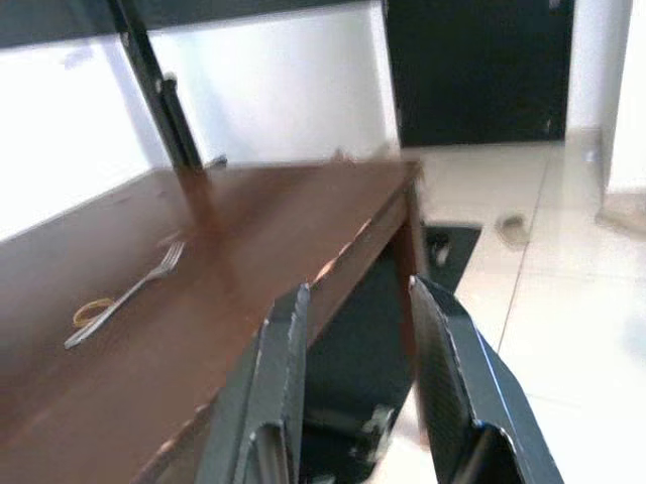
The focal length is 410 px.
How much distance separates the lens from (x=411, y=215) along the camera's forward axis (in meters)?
0.603

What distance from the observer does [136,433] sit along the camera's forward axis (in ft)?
0.906

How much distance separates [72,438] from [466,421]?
12.38 inches

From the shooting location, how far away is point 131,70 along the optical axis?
1.051m

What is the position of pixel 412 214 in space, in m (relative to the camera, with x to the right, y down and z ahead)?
(0.127, -0.038, 0.603)

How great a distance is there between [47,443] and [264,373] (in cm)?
30.3

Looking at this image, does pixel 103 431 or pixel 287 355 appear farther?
pixel 103 431

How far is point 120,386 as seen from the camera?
31.9cm

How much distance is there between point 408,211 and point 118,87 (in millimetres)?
839

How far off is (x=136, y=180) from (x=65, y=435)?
67.0 centimetres

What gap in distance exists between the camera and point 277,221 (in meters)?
0.532

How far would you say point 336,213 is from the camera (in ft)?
1.701

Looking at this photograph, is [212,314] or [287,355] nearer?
[287,355]

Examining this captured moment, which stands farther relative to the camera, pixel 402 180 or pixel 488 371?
pixel 402 180

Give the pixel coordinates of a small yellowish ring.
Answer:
(93, 309)

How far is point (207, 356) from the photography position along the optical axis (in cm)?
32.8

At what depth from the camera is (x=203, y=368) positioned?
31.7 centimetres

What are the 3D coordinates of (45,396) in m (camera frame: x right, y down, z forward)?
(-0.223, 0.125, 0.328)
